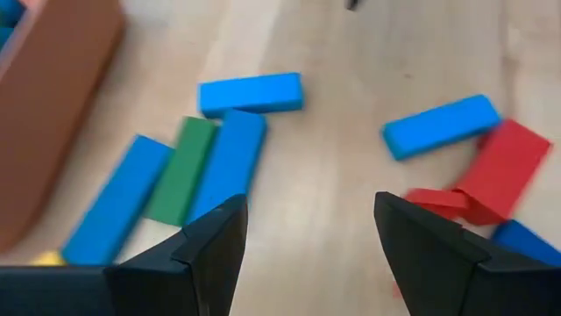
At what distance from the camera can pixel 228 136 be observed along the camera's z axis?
0.648ft

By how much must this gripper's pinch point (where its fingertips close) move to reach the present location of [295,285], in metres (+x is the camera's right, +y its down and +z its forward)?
(-0.002, 0.058, 0.065)

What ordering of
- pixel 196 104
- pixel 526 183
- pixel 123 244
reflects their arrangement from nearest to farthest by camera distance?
pixel 526 183
pixel 123 244
pixel 196 104

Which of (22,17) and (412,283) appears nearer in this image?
(412,283)

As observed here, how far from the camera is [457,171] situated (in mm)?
195

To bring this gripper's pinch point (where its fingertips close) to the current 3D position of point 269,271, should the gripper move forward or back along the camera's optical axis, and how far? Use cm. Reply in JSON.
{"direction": "forward", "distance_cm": 6.9}

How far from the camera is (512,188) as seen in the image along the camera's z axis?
16.0 centimetres

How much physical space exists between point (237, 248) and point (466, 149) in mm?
185

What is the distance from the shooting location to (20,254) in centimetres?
18.8

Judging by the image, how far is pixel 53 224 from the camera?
19.4 cm

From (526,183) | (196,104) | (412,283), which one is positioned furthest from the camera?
(196,104)

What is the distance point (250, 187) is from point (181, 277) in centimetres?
13.9

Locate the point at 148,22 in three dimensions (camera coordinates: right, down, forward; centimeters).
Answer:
(-12.1, -12.5, 25.3)

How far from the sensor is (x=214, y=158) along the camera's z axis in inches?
7.58

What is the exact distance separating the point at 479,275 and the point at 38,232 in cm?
24.9

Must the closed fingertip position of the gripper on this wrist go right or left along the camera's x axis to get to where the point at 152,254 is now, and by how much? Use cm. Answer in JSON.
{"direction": "left", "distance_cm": 3.9}

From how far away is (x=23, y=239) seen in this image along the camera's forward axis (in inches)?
7.53

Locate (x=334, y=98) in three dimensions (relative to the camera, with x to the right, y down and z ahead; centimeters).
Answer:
(4.0, -4.8, 21.9)

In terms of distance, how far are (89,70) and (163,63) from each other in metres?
0.054

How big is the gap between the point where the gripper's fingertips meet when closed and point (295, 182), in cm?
8.8

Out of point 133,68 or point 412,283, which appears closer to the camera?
point 412,283

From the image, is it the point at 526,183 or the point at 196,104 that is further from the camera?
the point at 196,104

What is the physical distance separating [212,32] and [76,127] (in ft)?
0.438

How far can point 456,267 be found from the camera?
0.062m

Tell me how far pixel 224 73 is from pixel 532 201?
0.782 ft

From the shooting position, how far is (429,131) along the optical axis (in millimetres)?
191

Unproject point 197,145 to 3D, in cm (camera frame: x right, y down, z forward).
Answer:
(-5.9, -1.1, 19.6)
